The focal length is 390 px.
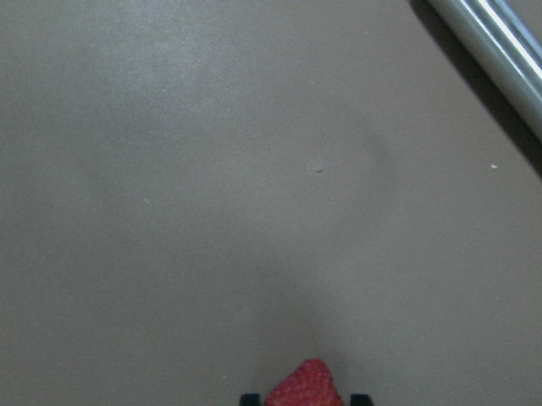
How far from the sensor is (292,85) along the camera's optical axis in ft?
0.578

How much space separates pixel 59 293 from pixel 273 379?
91 mm

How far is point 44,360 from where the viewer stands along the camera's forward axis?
0.486 feet

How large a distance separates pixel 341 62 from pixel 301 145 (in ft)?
0.147

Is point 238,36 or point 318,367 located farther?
point 238,36

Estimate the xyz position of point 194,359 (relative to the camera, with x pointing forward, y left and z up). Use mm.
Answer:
(155, 31, -62)

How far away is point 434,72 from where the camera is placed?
18.5cm

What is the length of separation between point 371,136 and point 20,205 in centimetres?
15.0

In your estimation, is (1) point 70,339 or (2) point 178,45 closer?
(1) point 70,339

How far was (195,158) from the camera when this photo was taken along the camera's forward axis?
166 mm

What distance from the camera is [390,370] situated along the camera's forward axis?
16.3cm

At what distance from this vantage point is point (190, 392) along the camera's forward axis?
0.501 feet

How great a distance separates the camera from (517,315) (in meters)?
0.173

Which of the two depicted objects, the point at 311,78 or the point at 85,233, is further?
the point at 311,78

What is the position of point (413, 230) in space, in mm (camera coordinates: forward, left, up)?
(173, -63, -13)

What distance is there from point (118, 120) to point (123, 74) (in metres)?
0.020

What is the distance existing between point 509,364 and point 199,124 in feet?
0.558

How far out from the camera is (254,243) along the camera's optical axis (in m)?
0.164

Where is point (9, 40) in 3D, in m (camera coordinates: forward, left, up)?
(0.164, 0.110, 0.068)

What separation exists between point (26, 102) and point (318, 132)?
12.3 centimetres

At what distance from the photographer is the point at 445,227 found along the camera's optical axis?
175 mm
